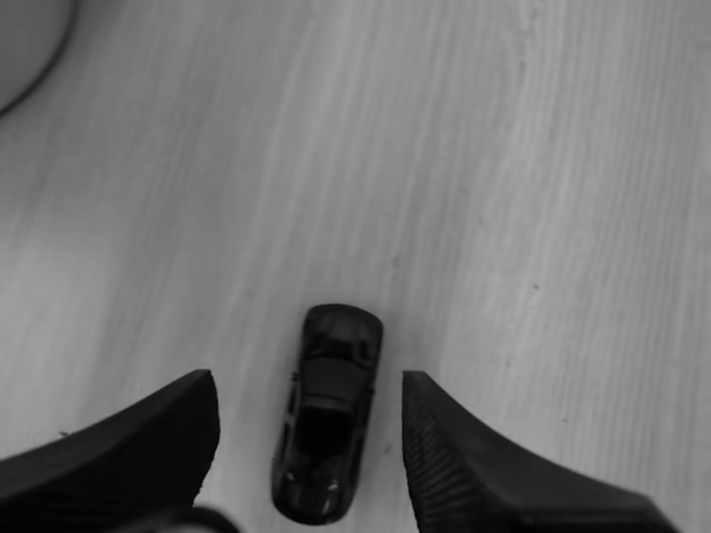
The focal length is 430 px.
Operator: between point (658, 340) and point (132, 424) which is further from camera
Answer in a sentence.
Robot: That's point (658, 340).
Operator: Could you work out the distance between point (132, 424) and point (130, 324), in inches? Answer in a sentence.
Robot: That's roughly 3.1 in.
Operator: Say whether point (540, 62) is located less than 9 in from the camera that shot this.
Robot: yes
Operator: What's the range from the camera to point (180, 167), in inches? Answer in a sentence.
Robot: It's 6.3 in away.
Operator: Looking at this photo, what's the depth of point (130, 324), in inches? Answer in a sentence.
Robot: It's about 6.1 in away.
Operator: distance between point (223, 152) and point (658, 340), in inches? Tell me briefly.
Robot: 6.9 in
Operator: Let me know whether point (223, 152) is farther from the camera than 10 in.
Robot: no
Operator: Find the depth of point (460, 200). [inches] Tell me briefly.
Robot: Roughly 6.3 in.
